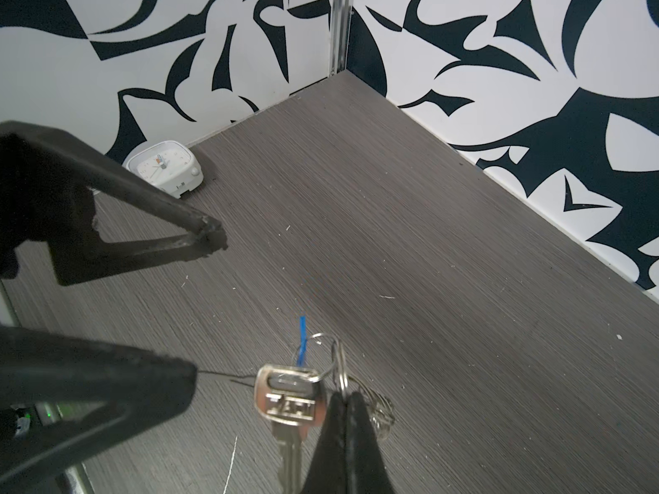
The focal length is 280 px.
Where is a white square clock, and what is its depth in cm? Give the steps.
Pixel: (167, 166)
Edges: (143, 150), (199, 184)
Apparent size = sqrt((199 - 143)^2 + (184 - 150)^2) = 66 px
Actual size ≈ 10.3 cm
Depth = focal length * actual size / apparent size = 280 * 10.3 / 66 = 43.7 cm
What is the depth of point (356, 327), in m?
0.391
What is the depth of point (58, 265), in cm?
13.5
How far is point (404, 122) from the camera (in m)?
0.621
